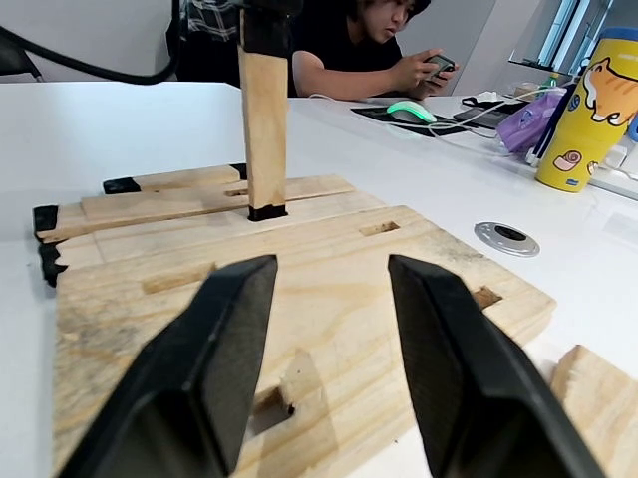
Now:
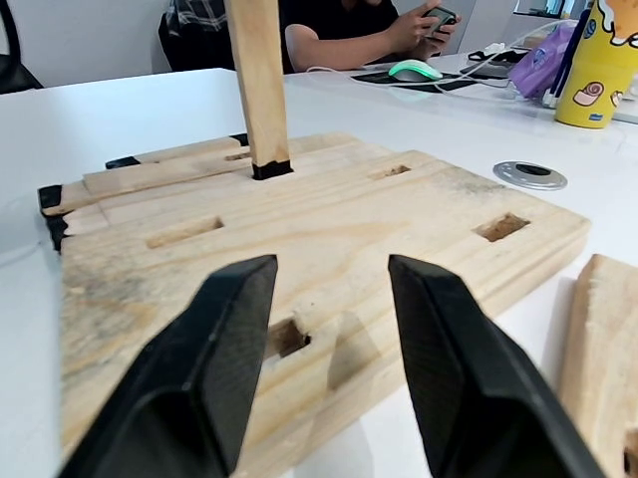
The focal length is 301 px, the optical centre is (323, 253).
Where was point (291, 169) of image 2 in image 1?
[286, 213]
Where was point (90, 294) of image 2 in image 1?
[84, 342]
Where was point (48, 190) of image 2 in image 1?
[44, 211]
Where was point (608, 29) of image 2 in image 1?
[590, 106]
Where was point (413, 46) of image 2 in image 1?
[412, 87]
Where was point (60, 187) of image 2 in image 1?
[56, 208]
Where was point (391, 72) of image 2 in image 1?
[389, 110]
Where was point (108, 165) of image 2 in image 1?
[105, 185]
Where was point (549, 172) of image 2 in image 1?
[525, 238]
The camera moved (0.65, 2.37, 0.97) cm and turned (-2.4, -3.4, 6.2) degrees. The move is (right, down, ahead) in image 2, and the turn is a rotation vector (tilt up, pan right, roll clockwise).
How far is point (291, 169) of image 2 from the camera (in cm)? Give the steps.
Same point in image 1: (286, 213)
Lens distortion: small
Without the rotation = (286, 213) rotated by (2.4, 3.4, -6.2) degrees = (299, 204)
Shift in y = 204 - 169 = 35 px
Pixels from centre = 204 - 253 = -49 px
Depth = (focal length * move down - pixels from centre * move ahead) / shift = (301 * 2.37 - (-49) * 0.97) / 35 = (713.37 - (-47.53)) / 35 = 760.9 / 35 = 21.7 cm
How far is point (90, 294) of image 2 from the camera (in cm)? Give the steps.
Same point in image 1: (84, 342)
Lens distortion: small
Without the rotation = (84, 342) rotated by (2.4, 3.4, -6.2) degrees = (124, 348)
Shift in y = 348 - 294 = 54 px
Pixels from centre = 348 - 253 = 95 px
Depth = (focal length * move down - pixels from centre * move ahead) / shift = (301 * 2.37 - 95 * 0.97) / 54 = (713.37 - 92.15) / 54 = 621.22 / 54 = 11.5 cm
